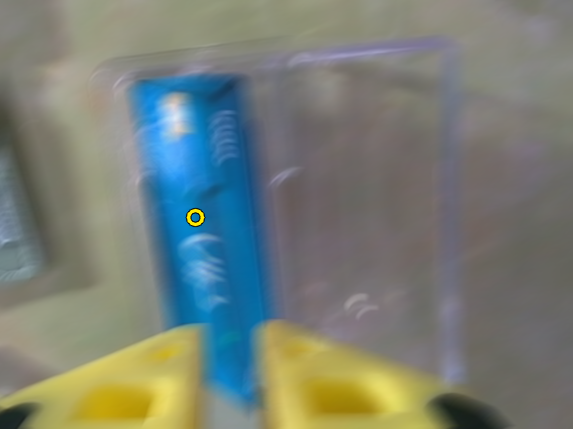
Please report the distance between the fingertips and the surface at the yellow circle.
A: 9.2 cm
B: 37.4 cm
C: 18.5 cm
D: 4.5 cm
D: 4.5 cm

